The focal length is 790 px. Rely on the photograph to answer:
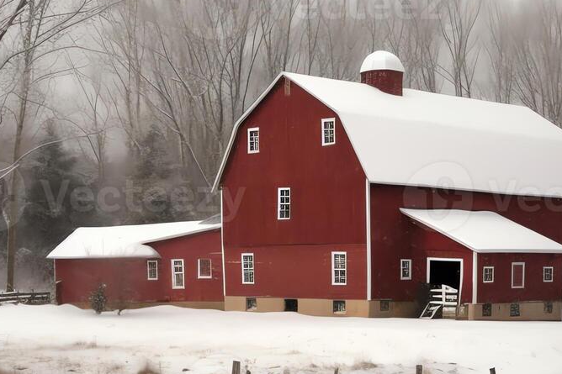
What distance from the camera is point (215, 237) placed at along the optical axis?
34.2 metres

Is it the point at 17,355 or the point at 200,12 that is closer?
the point at 17,355

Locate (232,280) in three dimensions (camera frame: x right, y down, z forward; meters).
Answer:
(-1.99, 3.85, 32.18)

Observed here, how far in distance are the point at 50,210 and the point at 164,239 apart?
16.9 m

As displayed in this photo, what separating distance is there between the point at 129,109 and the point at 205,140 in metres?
5.66

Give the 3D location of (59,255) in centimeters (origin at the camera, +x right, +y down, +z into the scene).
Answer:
(-1024, 316, 3610)

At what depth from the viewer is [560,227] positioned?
33.6m

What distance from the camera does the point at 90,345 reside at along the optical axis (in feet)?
79.1

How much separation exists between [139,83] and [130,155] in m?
5.57

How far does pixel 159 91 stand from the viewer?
4608cm

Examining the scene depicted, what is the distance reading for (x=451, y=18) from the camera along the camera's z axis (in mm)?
50455

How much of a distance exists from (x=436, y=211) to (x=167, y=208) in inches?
835

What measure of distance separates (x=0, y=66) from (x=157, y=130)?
33.9 m

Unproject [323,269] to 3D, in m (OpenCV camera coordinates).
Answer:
(1.60, 3.12, 29.51)

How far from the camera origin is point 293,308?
30504 mm

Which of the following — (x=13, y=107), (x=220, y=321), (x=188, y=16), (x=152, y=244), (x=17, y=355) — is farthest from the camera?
(x=188, y=16)

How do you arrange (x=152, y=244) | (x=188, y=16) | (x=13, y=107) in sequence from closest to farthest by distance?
(x=13, y=107)
(x=152, y=244)
(x=188, y=16)

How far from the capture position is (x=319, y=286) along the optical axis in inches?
1161

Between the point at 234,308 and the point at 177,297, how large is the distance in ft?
13.7

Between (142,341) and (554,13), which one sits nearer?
(142,341)

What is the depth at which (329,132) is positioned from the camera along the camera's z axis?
97.2 feet

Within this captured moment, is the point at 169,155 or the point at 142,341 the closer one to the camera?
the point at 142,341

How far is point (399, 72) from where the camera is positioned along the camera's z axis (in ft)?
114
